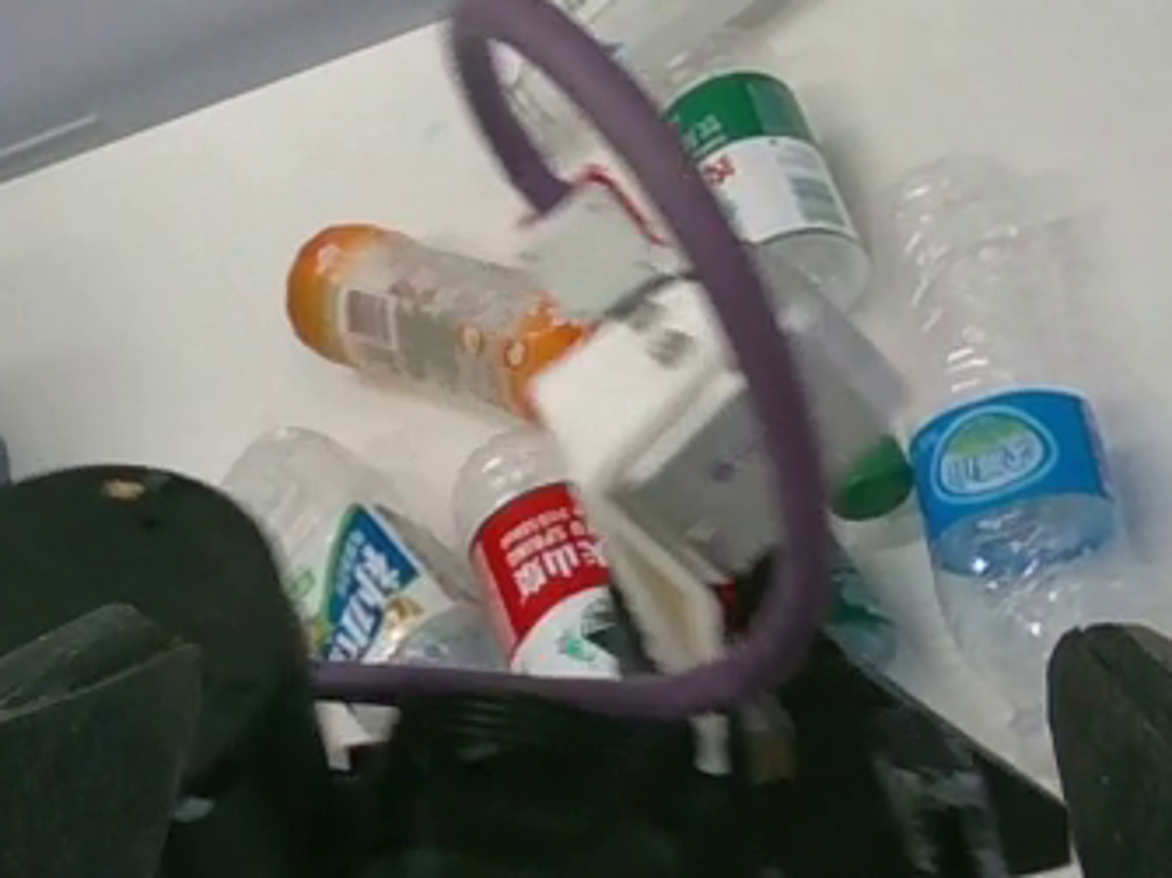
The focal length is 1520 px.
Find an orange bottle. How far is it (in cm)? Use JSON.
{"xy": [439, 320], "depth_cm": 62.8}
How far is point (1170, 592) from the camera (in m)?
0.498
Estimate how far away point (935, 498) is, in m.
0.495
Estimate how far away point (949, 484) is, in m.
0.489
